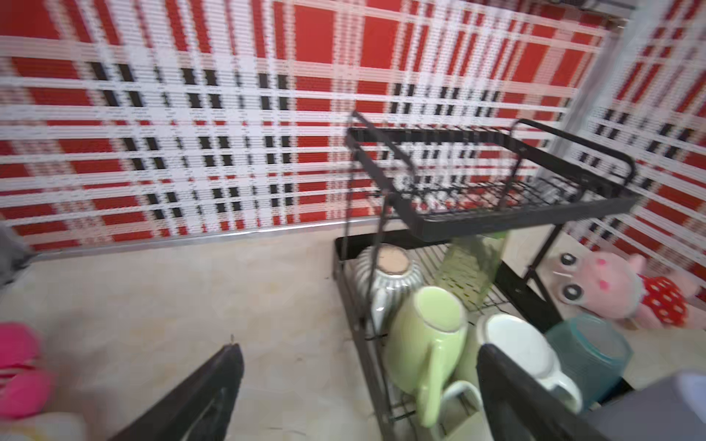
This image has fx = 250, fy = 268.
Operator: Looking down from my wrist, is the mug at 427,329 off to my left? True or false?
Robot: False.
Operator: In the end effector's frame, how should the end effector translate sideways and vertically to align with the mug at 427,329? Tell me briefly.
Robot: It's 0.071 m right and 0.118 m down.
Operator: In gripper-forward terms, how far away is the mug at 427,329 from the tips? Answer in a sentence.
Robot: The approach depth from the fingertips to the mug at 427,329 is about 0.113 m.
